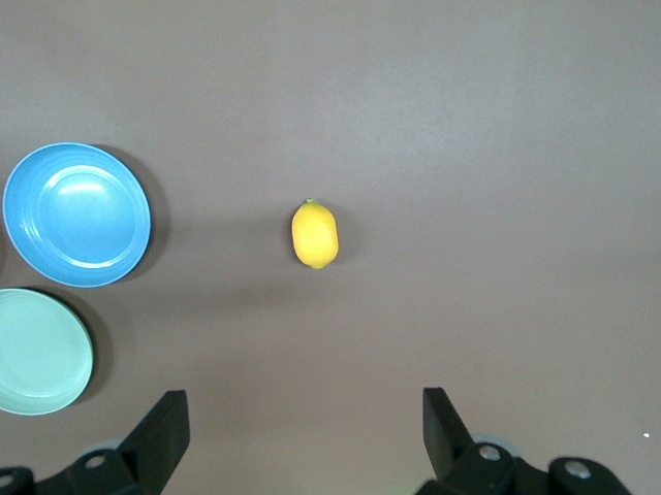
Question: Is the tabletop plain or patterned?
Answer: Plain, no pattern

Question: For this image, is the camera closer to the lemon at (314, 234) or not, when compared with the point at (428, 383)? Return a boolean.
Answer: true

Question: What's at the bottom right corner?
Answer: A black gripper finger

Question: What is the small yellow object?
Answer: It is a lemon, possibly a toy one.

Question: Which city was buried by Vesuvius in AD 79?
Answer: Pompeii

